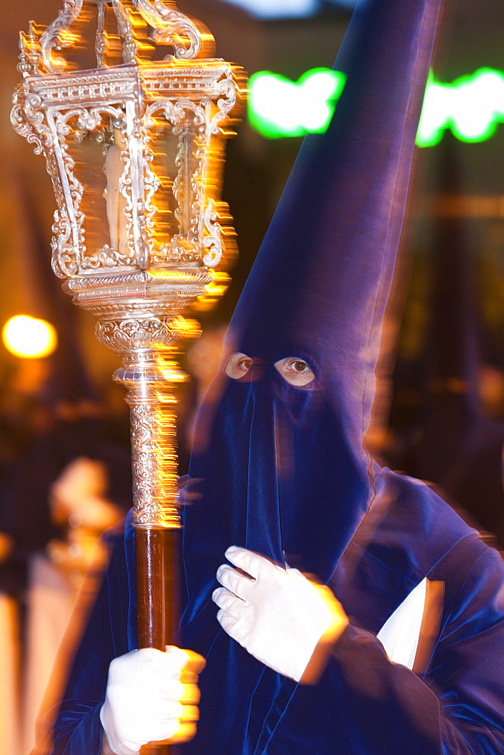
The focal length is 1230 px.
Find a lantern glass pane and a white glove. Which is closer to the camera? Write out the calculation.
Lantern glass pane: pixel (93, 187), depth ≈ 120.6 cm
White glove: pixel (276, 611), depth ≈ 134.0 cm
Depths: 120.6 < 134.0
Answer: lantern glass pane
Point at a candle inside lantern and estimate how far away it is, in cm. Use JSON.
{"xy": [115, 195], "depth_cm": 120.2}
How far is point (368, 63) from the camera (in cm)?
138.5
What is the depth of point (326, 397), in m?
1.377
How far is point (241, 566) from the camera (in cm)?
137.1
